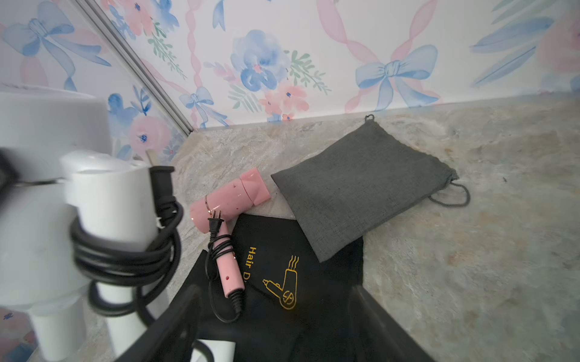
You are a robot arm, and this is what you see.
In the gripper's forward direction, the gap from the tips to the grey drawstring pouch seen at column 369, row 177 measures 11.4 in.
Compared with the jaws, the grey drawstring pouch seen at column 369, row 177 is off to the right.
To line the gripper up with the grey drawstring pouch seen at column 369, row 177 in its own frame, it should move 6.8 in to the right and 3.1 in down.
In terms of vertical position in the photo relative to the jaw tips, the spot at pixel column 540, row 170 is further up.
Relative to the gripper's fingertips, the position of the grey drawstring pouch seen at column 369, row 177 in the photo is higher.
